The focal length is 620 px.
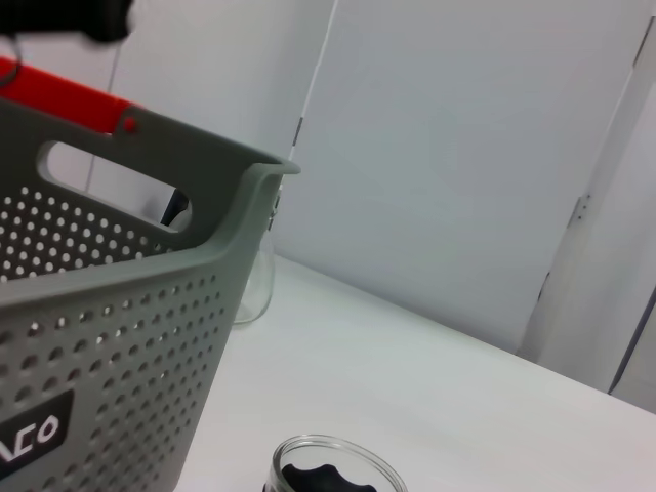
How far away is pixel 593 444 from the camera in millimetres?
596

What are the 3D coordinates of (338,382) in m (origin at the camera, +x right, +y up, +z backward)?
(0.015, -0.117, -0.551)

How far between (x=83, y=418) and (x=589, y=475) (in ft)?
1.495

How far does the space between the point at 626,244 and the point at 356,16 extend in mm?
482

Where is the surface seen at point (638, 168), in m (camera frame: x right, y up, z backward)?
(0.407, 0.105, -0.811)

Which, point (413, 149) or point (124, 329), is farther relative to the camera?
point (413, 149)

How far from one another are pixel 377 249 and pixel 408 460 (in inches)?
17.94

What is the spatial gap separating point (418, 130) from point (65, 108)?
556 mm

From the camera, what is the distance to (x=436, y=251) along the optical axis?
861 mm

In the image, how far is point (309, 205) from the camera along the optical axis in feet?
2.989

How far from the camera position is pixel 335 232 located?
0.902 m

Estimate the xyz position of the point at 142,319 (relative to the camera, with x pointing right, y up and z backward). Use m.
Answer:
(-0.065, -0.025, -0.229)

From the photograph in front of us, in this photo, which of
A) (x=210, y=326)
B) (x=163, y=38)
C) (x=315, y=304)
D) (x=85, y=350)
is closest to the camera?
(x=85, y=350)

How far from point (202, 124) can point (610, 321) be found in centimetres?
62.7

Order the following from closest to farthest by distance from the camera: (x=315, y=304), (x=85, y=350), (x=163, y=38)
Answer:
(x=85, y=350) → (x=163, y=38) → (x=315, y=304)

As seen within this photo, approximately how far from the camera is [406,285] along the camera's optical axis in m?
0.878

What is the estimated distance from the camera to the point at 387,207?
0.876 metres

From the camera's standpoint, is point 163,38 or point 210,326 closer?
point 210,326

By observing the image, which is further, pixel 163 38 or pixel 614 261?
pixel 614 261

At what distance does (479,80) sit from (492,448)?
0.497 meters

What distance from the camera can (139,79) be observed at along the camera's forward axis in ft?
1.963

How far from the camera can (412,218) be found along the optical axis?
0.867 meters

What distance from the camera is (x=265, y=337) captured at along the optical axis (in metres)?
0.599
